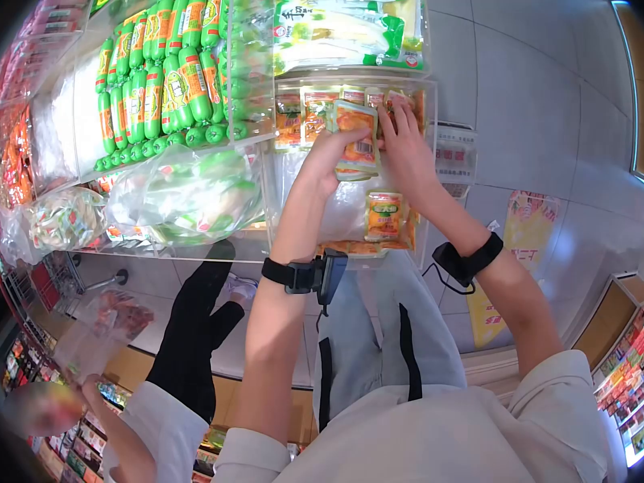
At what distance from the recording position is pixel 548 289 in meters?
1.26

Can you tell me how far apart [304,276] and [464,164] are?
915 mm

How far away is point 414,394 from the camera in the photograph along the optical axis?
0.33 meters

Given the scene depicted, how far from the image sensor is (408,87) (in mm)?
327

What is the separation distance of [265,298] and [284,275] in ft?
0.11

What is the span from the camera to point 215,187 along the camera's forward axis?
0.30 metres

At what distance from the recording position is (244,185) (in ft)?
1.08

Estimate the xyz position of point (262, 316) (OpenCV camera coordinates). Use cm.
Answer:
(-6.8, 8.4, 26.6)

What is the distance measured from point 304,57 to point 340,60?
4.9 centimetres

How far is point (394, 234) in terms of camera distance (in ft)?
1.47

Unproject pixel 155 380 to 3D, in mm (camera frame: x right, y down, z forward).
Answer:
(-505, 415, 531)

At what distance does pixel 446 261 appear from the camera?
0.996 feet

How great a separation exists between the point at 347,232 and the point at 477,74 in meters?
1.02

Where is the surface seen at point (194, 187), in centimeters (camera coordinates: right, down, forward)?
(-16.8, -7.1, 29.1)

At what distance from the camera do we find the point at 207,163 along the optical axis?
28.7cm

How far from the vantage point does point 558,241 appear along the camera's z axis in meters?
1.11

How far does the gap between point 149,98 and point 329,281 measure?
1.067 ft

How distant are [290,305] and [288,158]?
246mm
